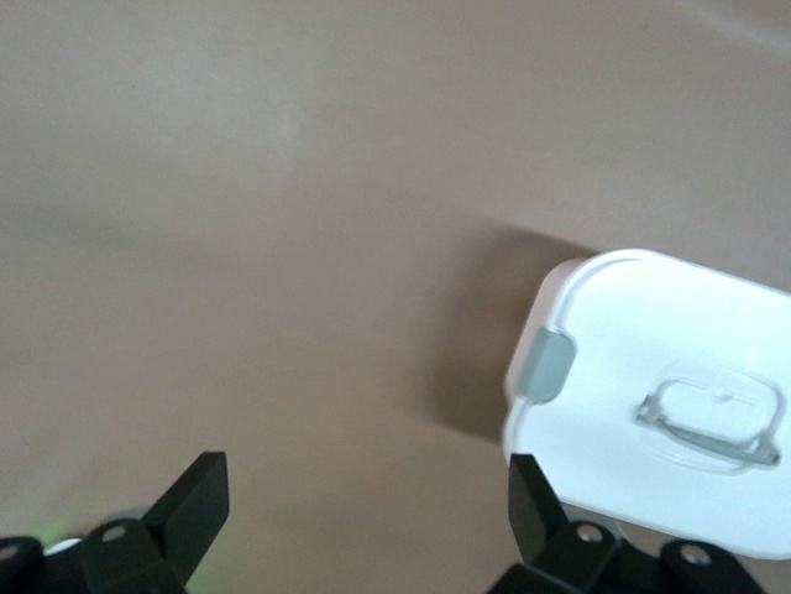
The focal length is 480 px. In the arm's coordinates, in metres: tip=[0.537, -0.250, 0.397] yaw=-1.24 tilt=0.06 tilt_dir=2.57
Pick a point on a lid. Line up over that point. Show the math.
Lid: pixel (649, 384)
Where the gripper would land: (407, 311)
Gap right in the picture ≈ 0.222 m
Gap up in the picture ≈ -0.050 m
Picture right, in the arm's axes = (cos(yaw), sin(yaw)) = (cos(-1.24), sin(-1.24)) = (0.325, -0.946)
Picture up, in the arm's axes = (-sin(yaw), cos(yaw)) = (0.946, 0.325)
Move = gap right × picture right + gap up × picture up = 0.222 × (0.325, -0.946) + (-0.050) × (0.946, 0.325) = (0.025, -0.226) m
New position = tip + move = (0.537, -0.250) + (0.025, -0.226) = (0.562, -0.476) m
Distance to move = √(0.025² + (-0.226)²) = 0.227 m
Already lined up (within 0.02 m)? 0.227 ≥ 0.02, so no
